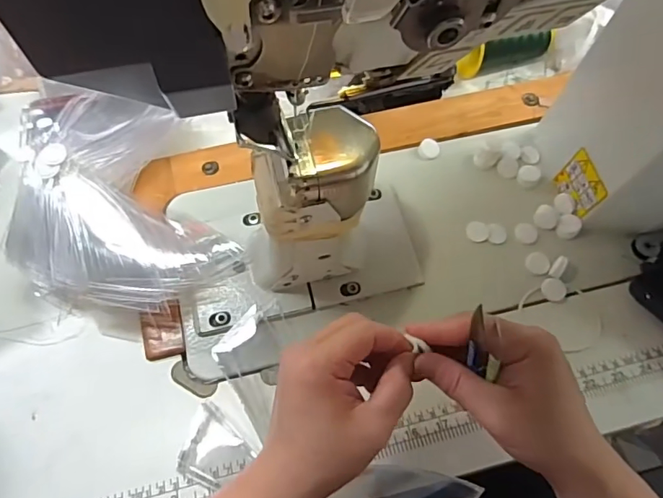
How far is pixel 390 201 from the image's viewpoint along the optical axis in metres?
0.47

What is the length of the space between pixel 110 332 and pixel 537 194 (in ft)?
1.34

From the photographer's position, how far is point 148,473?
0.37 meters

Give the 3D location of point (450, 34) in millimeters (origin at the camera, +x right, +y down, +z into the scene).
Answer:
(38, -68, 159)

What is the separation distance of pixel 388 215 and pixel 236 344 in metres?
0.18

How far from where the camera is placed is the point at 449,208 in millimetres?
479

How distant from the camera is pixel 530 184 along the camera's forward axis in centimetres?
48.3

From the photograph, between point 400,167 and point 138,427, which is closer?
point 138,427

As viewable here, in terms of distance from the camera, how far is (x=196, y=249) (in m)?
0.42

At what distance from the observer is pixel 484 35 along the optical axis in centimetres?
20.2

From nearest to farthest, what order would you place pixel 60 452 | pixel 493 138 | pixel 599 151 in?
pixel 60 452
pixel 599 151
pixel 493 138

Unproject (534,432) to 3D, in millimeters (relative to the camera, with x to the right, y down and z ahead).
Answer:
(113, 102, 282)

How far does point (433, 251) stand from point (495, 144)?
4.84 inches

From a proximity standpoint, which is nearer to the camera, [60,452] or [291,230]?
[291,230]

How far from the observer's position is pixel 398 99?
53.9cm

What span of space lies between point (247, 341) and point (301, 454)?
155mm

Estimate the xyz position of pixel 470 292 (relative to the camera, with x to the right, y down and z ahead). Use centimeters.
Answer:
(12.3, 3.8, 44.7)

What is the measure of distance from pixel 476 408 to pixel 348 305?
16.8 centimetres

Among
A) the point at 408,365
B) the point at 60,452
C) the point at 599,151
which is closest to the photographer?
the point at 408,365

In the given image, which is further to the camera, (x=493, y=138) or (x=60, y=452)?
(x=493, y=138)

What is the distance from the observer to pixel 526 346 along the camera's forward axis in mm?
291

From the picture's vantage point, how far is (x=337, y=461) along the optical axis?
0.28 meters

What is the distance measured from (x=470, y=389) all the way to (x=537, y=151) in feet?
0.98
